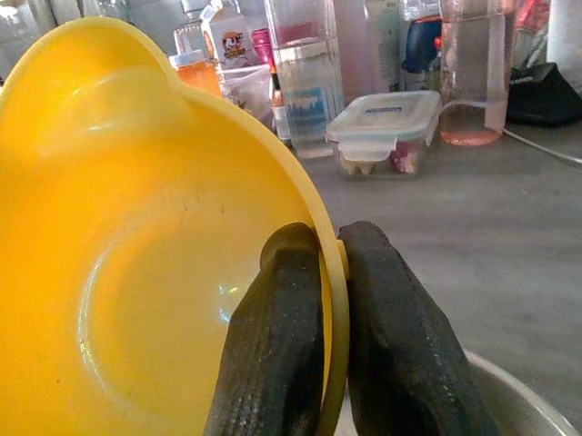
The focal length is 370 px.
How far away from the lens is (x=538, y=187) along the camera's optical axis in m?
0.334

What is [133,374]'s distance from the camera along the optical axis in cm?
13.0

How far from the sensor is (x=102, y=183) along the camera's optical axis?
13.3 centimetres

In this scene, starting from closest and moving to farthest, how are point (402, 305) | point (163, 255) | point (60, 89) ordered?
point (402, 305), point (60, 89), point (163, 255)

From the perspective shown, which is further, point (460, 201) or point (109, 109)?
point (460, 201)

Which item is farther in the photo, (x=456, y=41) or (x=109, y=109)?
(x=456, y=41)

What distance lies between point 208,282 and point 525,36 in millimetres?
509

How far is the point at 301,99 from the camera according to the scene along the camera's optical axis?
0.488 m

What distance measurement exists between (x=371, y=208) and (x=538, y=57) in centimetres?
29.6

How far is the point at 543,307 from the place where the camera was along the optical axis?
0.224 meters

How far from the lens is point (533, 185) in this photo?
1.109ft

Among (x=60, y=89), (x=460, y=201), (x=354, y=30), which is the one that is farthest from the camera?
(x=354, y=30)

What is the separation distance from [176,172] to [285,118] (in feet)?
1.359

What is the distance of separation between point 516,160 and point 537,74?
4.85 inches

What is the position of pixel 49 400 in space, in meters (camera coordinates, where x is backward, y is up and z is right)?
(-0.126, -0.064, -0.082)

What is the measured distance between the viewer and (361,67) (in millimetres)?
578

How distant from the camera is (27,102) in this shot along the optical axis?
111 mm

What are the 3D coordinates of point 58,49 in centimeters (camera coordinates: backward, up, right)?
(-10.0, 4.5, -6.3)

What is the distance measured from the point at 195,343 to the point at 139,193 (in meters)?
0.057

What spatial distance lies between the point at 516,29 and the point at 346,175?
239 mm

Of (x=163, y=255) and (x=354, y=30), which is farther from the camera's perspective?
(x=354, y=30)

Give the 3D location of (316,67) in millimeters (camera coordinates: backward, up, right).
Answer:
(-454, 180, 31)

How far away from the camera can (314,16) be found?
0.423m
